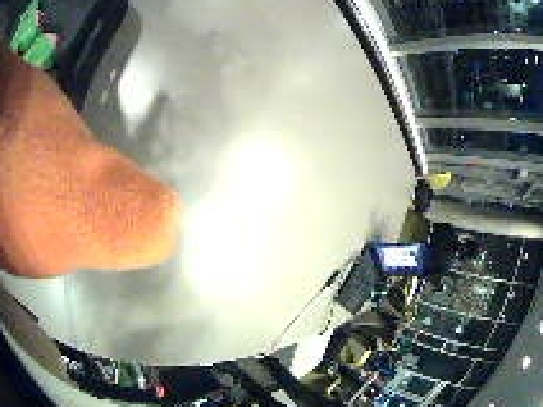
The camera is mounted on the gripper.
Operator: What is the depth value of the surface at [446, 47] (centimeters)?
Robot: 80.7 cm.
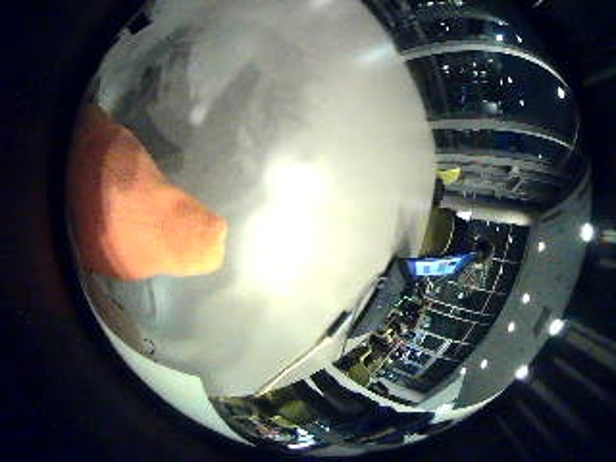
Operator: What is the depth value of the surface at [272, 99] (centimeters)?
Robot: 10.7 cm.
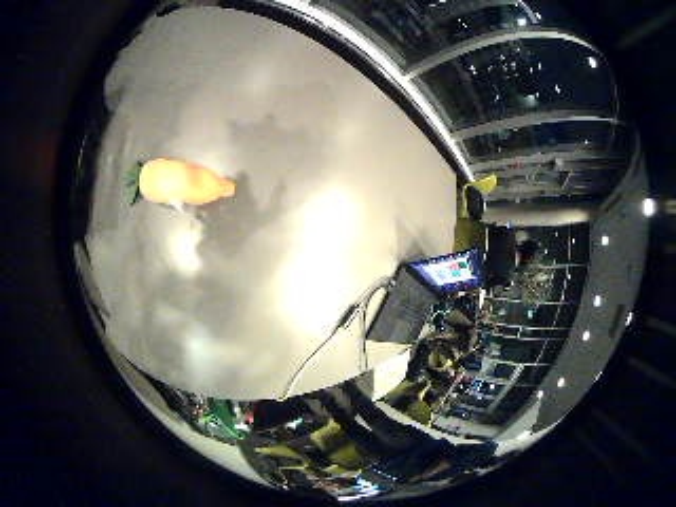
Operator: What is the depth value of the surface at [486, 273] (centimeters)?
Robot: 92.2 cm.
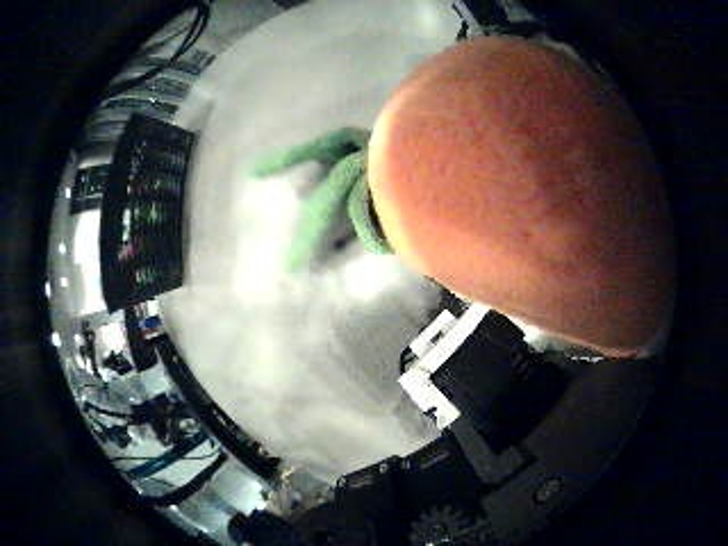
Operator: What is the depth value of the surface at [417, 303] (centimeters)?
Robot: 8.0 cm.
